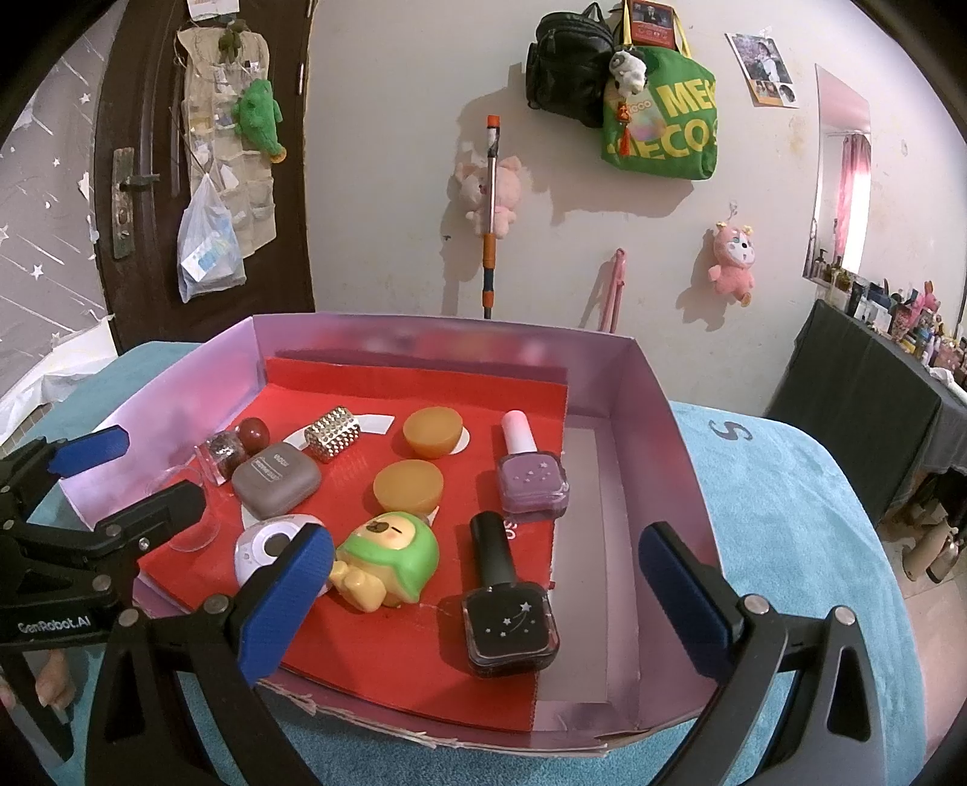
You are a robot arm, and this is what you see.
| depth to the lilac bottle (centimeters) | 18.5 |
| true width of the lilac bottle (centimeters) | 3.3 |
